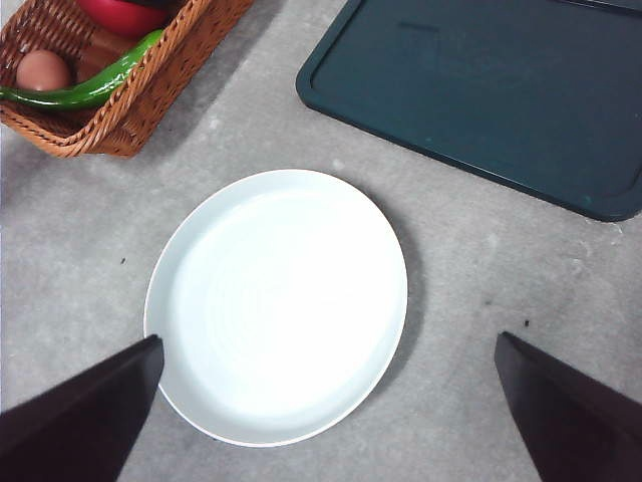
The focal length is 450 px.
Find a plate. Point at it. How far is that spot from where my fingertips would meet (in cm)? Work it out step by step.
Where the fingertips would meet: at (332, 348), depth ~ 12.3 cm
Plate: at (275, 305), depth ~ 31.2 cm
Ahead = object depth - fingertip depth = 31.2 - 12.3 = 18.9 cm
Right of the fingertips ~ -3.8 cm
Down from the fingertips ~ 1.6 cm
Straight-line distance = sqrt(ahead**2 + right**2 + down**2) = sqrt(18.9**2 + (-3.8)**2 + 1.6**2) = 19.3 cm
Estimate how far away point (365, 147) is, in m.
0.342
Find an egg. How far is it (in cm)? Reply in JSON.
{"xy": [43, 70], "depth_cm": 41.6}
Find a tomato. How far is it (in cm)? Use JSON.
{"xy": [132, 20], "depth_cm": 41.9}
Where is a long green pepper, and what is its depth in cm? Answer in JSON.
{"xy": [90, 94], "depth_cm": 39.8}
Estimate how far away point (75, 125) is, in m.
0.424
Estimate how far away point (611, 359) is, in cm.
25.0
